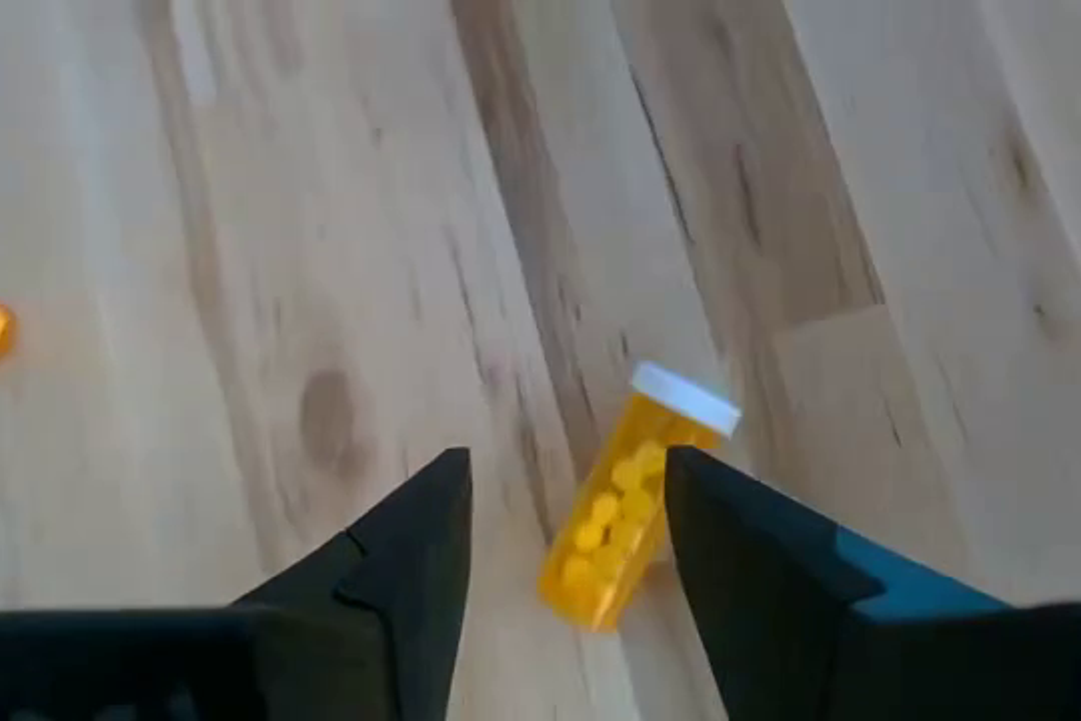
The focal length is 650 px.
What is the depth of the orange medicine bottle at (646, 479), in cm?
15.6
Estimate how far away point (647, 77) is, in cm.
17.8
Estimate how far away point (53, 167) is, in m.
0.21
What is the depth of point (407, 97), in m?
0.19
